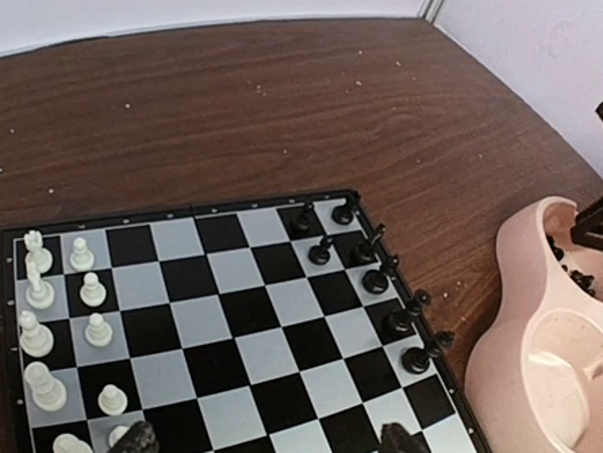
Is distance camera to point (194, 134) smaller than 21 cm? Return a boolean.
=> False
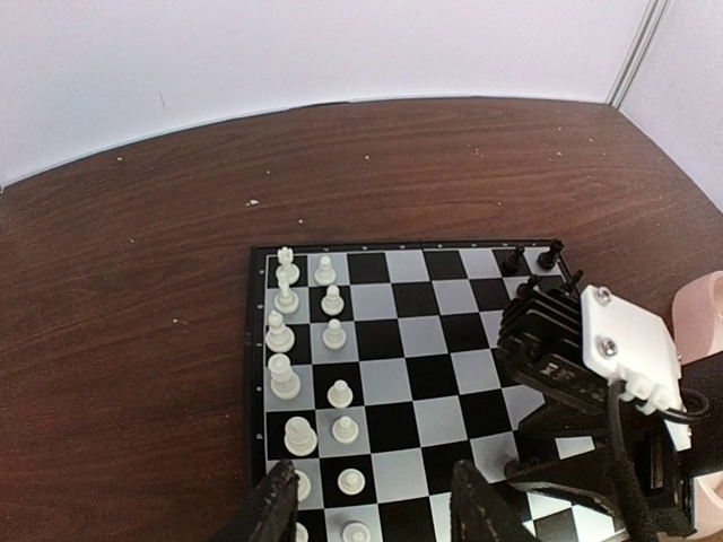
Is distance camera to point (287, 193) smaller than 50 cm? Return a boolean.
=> True
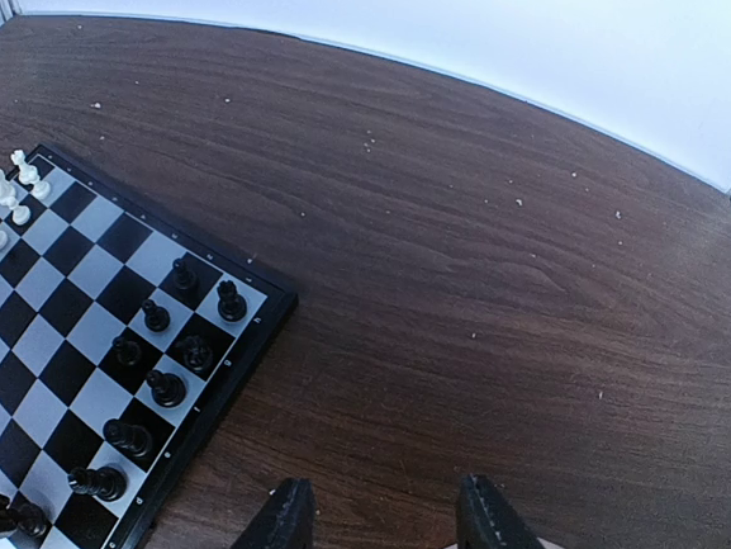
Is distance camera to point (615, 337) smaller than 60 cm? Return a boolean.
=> True
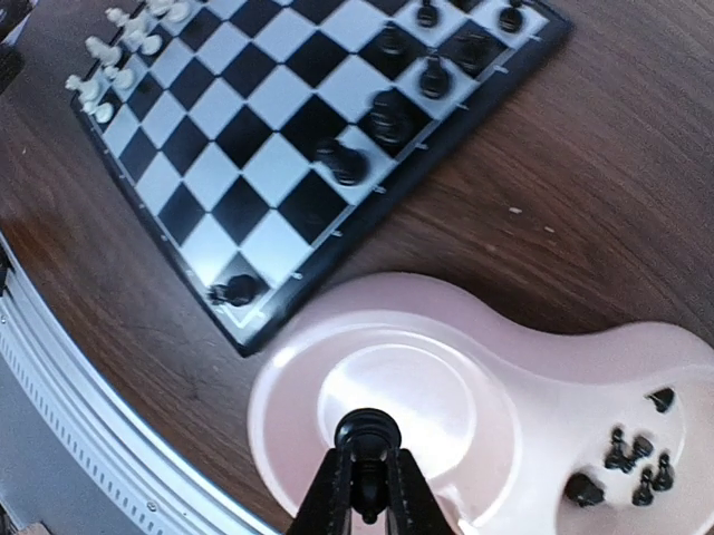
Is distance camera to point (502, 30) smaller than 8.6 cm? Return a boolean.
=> False
